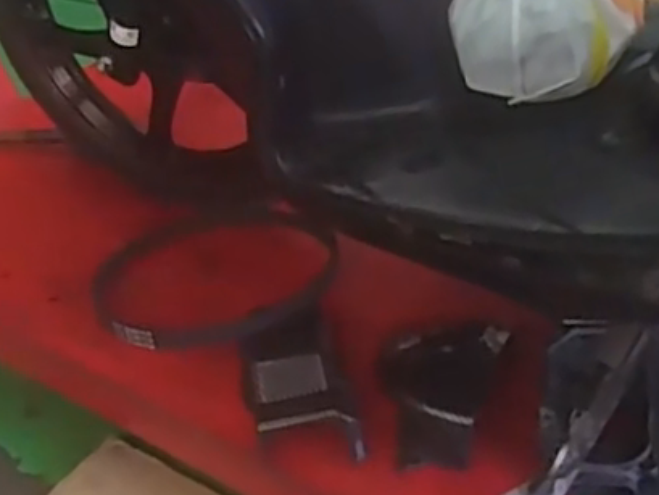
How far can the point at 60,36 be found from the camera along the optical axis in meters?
1.125

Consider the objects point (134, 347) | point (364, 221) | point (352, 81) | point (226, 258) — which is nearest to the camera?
point (364, 221)

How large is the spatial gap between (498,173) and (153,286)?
49.2cm

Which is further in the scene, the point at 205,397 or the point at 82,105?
the point at 82,105

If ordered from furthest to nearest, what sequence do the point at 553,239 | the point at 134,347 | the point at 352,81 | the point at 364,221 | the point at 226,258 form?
the point at 226,258 → the point at 134,347 → the point at 352,81 → the point at 364,221 → the point at 553,239

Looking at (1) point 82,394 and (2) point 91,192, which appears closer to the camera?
(1) point 82,394

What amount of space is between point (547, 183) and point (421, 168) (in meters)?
0.109

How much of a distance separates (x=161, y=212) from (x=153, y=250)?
7.0cm

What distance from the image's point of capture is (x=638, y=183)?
2.043 ft

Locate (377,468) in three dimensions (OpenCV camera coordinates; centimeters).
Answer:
(4.1, 18.7, 81.3)

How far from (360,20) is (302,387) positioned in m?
0.326

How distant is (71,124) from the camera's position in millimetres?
1176

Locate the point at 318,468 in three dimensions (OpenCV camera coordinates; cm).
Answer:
(-1.0, 18.7, 80.9)

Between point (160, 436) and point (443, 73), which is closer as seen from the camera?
point (443, 73)

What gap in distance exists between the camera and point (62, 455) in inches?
41.22

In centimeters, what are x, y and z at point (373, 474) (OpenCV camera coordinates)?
(3.7, 19.2, 80.9)

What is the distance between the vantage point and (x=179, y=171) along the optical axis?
3.711 ft

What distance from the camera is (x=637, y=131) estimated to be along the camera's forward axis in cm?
68.6

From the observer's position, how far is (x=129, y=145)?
1.152m

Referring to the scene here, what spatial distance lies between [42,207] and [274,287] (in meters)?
0.316

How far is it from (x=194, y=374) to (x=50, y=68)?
47.1 cm

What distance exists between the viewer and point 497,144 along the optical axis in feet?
2.408

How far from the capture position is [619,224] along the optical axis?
1.905 feet
